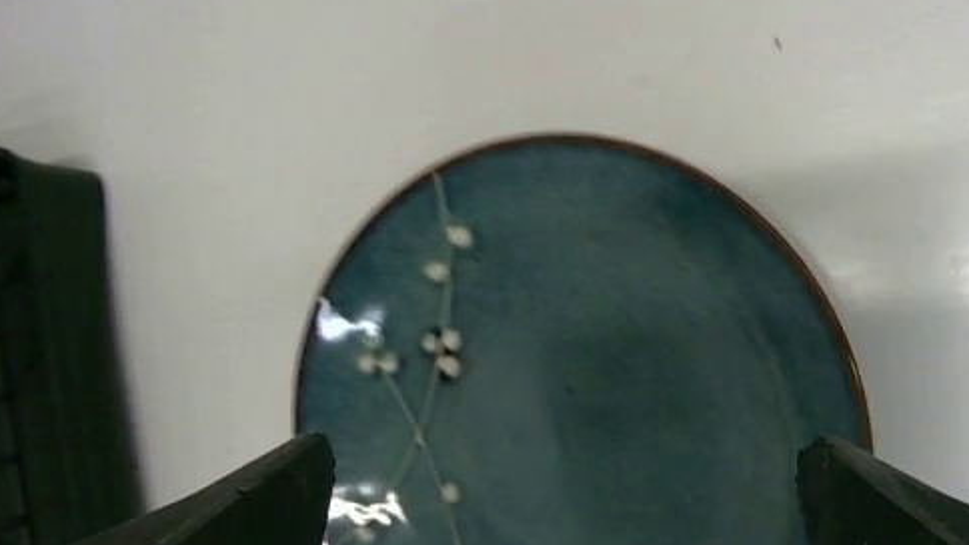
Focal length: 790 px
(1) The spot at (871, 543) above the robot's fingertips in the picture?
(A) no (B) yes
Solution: A
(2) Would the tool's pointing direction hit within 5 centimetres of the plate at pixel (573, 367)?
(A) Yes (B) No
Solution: B
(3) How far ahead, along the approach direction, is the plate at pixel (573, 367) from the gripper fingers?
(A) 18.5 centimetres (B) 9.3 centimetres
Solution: B
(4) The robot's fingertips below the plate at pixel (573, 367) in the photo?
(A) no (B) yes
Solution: B
